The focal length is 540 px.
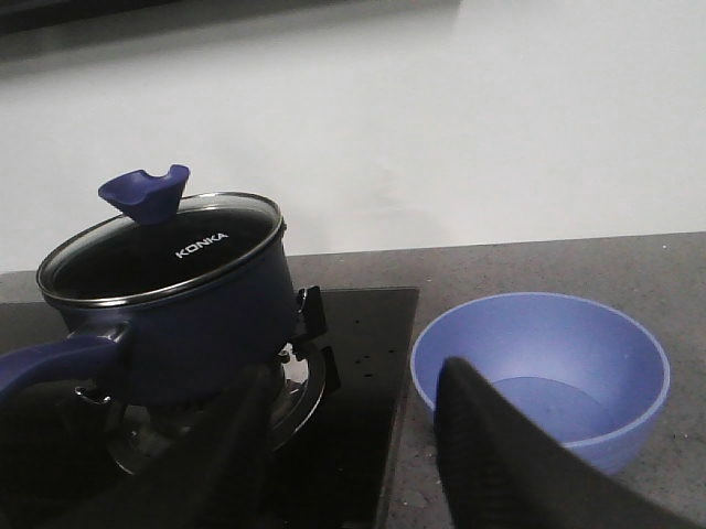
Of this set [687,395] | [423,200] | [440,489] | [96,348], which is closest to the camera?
[96,348]

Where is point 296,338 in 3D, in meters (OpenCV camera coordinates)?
(-0.055, 0.078, 0.487)

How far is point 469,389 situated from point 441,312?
43.6 centimetres

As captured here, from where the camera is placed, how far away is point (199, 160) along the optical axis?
2.149ft

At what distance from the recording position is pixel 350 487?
13.88 inches

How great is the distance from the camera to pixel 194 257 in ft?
1.147

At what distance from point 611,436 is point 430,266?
0.356 meters

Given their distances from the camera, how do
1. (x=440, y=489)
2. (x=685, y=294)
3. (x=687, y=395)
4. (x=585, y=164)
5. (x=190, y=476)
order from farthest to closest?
1. (x=585, y=164)
2. (x=685, y=294)
3. (x=687, y=395)
4. (x=440, y=489)
5. (x=190, y=476)

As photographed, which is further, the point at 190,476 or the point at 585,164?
the point at 585,164

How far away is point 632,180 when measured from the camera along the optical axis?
22.56 inches

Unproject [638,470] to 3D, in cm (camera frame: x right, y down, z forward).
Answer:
(17.1, 13.2, 33.2)

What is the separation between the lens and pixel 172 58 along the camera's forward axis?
0.602 meters

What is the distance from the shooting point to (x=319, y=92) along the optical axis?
23.20 inches

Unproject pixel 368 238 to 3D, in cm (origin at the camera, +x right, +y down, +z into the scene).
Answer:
(1.4, -1.8, 66.8)

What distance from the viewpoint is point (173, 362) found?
1.136 feet

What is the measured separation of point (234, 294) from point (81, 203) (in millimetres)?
475

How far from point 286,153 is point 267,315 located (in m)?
0.303

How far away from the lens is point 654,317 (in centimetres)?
46.5

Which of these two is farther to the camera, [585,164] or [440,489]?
[585,164]

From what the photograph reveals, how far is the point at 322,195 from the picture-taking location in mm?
650

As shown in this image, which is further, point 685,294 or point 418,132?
point 418,132

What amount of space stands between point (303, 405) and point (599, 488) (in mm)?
373

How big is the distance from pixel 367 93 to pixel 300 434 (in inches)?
14.12
